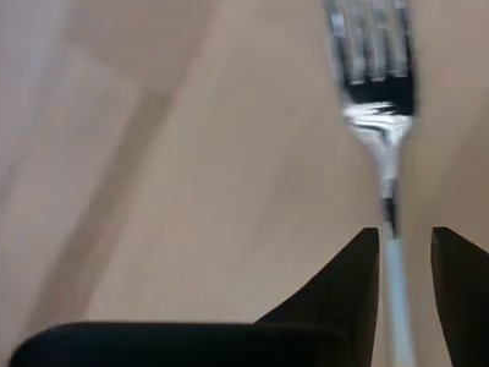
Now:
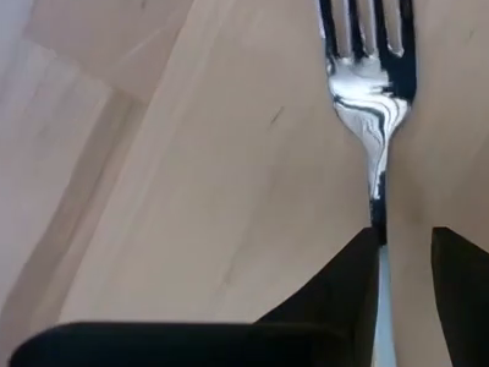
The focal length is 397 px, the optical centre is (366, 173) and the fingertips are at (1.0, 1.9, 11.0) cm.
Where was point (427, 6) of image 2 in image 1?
[421, 11]
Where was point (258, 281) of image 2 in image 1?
[272, 263]
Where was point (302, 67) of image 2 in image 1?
[310, 72]
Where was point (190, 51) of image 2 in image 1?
[211, 56]
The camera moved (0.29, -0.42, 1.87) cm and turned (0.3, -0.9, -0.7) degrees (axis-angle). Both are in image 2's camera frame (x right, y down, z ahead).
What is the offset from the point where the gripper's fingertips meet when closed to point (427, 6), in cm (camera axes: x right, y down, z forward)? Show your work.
Match in image 1: (421, 11)
Lens distortion: small, but the parallax is too slight for a reliable depth
Depth by eye: about 11.4 cm
Right of the camera = (x - centre x) * depth / focal length = (427 - 366) * 11.4 / 397 = 1.8 cm
Down from the camera = (y - centre y) * depth / focal length = (6 - 173) * 11.4 / 397 = -4.8 cm
From the fingertips = (right, down, depth) - fingertips = (1.8, -4.8, 11.4) - (1.0, 1.9, 11.0) = (0.8, -6.7, 0.4) cm
Between the fingers? no
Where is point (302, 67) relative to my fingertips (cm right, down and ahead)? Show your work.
Match in image 1: (310, 72)
Lens distortion: small
Without the rotation = (310, 72) rotated by (-0.3, 0.9, 0.7) degrees = (318, 74)
Parallax in x = 318 - 302 = 16 px
Pixels from centre = 318 - 366 = -48 px
Depth = (focal length * move right - pixels from centre * move ahead) / parallax = (397 * 0.29 - (-48) * 1.87) / 16 = (115.13 - (-89.76)) / 16 = 204.89 / 16 = 12.8 cm
Right of the camera = (x - centre x) * depth / focal length = (302 - 366) * 12.8 / 397 = -2.1 cm
Down from the camera = (y - centre y) * depth / focal length = (67 - 173) * 12.8 / 397 = -3.4 cm
From the fingertips = (right, down, depth) - fingertips = (-2.1, -3.4, 12.8) - (1.0, 1.9, 11.0) = (-3.1, -5.3, 1.8) cm
Between the fingers? no
